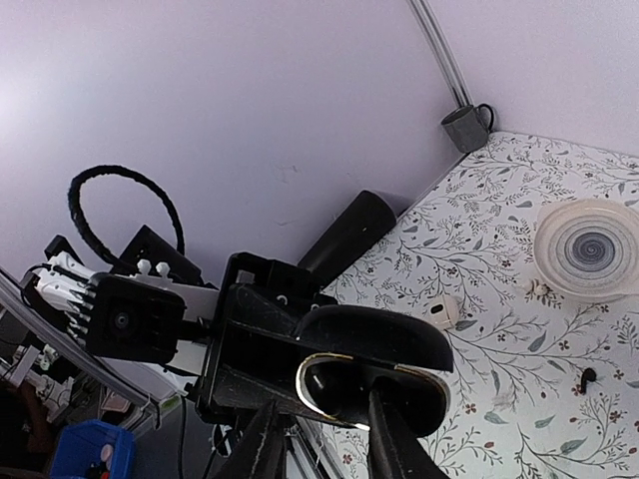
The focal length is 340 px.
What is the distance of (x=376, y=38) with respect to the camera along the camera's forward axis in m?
0.620

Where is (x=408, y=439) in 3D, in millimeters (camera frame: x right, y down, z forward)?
(20, 47, 68)

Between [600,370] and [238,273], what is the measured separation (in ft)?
1.318

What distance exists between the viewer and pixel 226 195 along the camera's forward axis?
0.608 m

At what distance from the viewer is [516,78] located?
0.567 m

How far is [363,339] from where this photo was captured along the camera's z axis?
96mm

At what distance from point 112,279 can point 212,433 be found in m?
0.537

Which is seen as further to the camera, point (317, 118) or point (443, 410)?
point (317, 118)

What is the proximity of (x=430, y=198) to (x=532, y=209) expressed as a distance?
8.95 inches

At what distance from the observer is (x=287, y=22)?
0.541 m

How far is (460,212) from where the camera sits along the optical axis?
606mm

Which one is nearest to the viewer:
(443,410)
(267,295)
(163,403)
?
(443,410)

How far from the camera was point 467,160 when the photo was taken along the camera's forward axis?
2.311ft

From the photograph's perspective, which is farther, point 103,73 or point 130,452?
point 130,452

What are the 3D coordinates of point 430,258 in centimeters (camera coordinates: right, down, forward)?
(19.0, 3.7, 56.7)

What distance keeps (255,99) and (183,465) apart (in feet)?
2.254

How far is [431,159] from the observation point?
773 mm

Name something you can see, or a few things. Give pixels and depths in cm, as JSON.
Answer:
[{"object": "tablecloth", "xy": [519, 200], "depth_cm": 53.9}]
